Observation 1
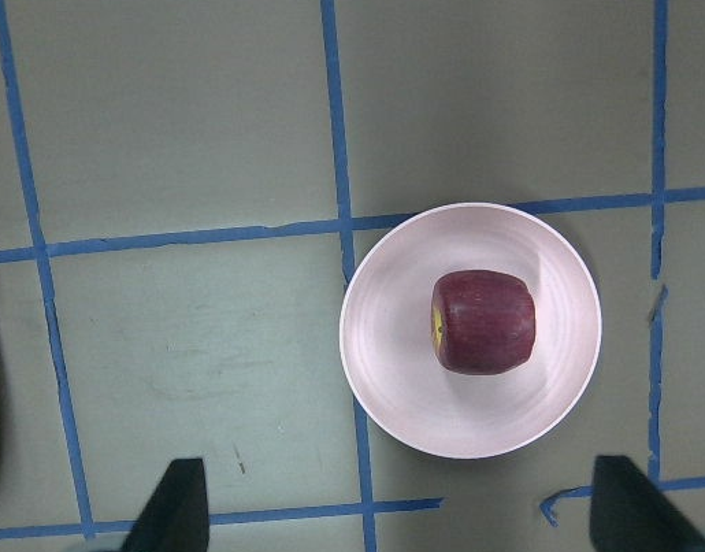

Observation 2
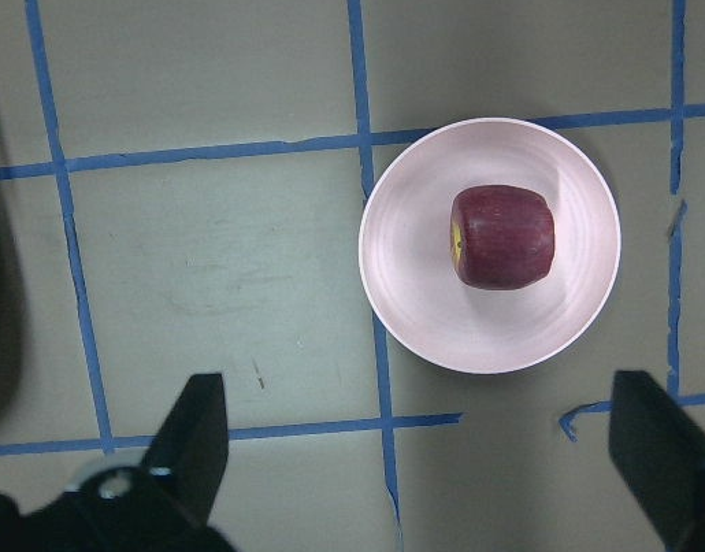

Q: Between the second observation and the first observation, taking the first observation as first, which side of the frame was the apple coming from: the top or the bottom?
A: the bottom
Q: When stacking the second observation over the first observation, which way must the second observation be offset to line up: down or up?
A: down
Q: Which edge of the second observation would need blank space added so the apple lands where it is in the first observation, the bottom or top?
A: top
